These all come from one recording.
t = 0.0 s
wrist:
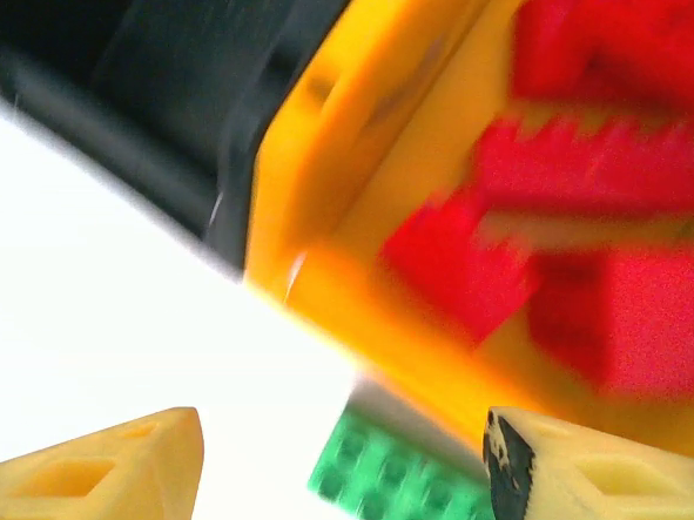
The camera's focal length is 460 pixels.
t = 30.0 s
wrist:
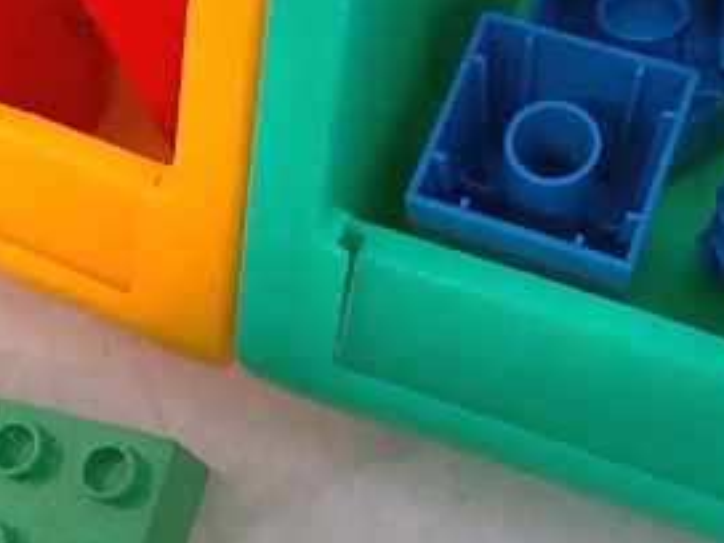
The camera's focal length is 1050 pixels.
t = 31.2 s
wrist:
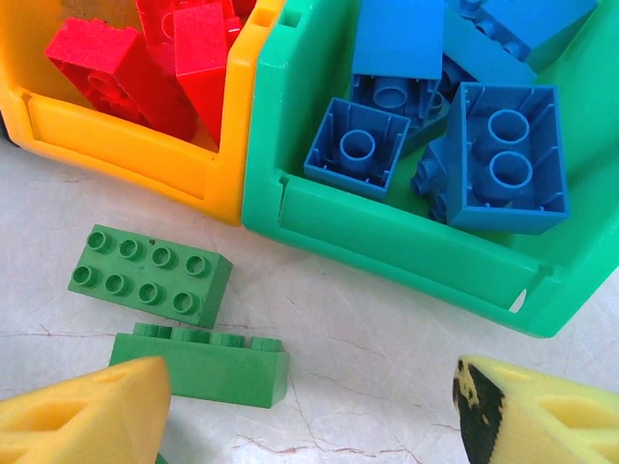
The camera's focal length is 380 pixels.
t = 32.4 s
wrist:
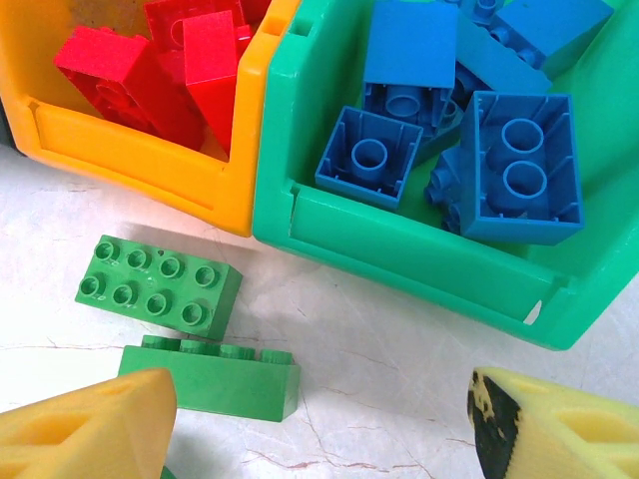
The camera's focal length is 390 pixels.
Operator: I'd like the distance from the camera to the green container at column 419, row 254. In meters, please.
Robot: 0.135
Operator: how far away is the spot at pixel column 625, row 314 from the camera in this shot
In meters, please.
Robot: 0.161
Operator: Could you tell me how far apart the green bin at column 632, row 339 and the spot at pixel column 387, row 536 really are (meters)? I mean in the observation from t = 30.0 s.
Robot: 0.062
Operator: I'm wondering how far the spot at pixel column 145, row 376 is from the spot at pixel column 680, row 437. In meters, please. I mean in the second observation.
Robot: 0.098
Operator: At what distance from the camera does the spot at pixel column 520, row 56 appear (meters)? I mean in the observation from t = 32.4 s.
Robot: 0.168
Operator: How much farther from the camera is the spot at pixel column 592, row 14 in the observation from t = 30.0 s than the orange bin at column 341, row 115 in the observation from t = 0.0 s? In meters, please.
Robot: 0.053
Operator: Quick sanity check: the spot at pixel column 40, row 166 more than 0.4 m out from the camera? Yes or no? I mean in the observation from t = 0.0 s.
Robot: no
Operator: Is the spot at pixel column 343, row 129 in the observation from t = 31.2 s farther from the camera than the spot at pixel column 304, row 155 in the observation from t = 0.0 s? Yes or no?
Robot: yes
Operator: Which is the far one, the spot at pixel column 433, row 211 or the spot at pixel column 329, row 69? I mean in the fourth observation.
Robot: spot at pixel column 433, row 211
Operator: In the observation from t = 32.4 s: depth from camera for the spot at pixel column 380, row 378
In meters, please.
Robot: 0.163
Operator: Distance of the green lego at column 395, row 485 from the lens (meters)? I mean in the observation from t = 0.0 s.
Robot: 0.154
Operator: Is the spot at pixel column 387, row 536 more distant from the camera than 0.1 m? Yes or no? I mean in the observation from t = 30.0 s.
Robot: yes
